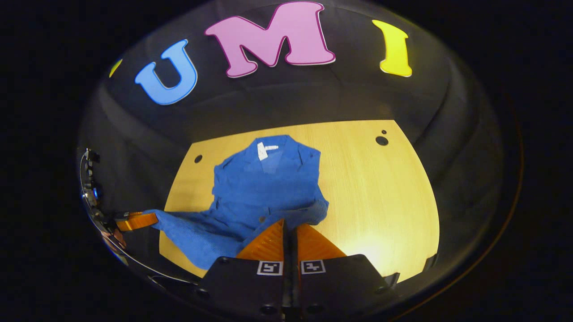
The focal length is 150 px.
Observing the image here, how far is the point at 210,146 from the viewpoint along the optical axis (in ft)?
2.27

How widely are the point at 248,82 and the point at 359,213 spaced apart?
23.13 inches

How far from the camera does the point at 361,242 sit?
297 millimetres

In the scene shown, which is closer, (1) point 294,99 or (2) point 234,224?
(2) point 234,224

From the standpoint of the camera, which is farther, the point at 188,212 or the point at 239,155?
the point at 239,155

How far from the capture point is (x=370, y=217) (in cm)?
33.2

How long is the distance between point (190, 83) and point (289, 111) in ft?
1.41

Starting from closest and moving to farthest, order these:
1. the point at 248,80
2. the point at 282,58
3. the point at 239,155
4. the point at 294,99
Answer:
the point at 282,58 → the point at 248,80 → the point at 294,99 → the point at 239,155

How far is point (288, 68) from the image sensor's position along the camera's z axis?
353 mm

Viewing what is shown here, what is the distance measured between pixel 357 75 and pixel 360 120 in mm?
264

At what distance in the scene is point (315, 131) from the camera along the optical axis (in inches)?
23.26

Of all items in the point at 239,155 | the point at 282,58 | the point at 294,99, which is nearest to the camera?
the point at 282,58

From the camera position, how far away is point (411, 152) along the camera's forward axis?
40.8 cm

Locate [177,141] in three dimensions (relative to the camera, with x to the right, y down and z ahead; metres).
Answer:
(-0.708, -0.165, 0.720)

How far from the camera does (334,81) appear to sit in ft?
1.28

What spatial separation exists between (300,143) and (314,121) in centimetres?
15.1

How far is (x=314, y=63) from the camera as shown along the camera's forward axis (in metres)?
0.33

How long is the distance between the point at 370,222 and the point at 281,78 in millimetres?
567

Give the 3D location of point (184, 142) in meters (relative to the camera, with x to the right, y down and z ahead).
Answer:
(-0.657, -0.159, 0.731)

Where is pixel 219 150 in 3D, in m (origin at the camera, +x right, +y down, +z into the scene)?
(-0.337, -0.079, 0.652)

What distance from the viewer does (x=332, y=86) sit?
0.41m

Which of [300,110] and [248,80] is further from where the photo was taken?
[300,110]

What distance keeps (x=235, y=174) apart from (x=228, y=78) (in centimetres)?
40.7
